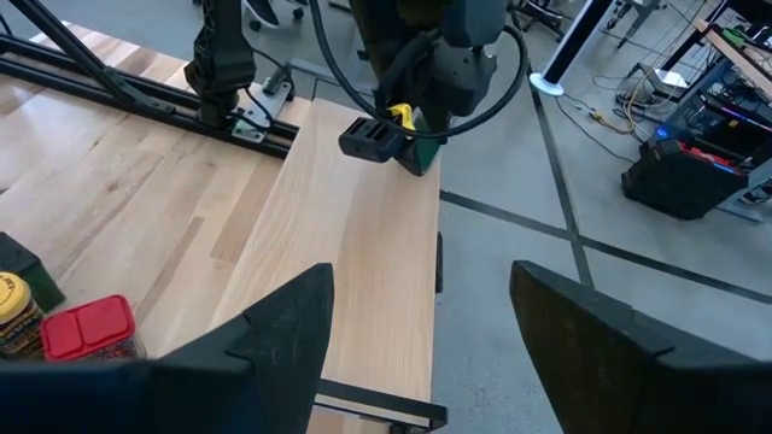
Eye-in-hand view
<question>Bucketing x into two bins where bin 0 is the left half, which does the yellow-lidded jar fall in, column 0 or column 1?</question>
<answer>column 0</answer>
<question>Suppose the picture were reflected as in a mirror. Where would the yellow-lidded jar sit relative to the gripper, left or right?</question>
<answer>right</answer>
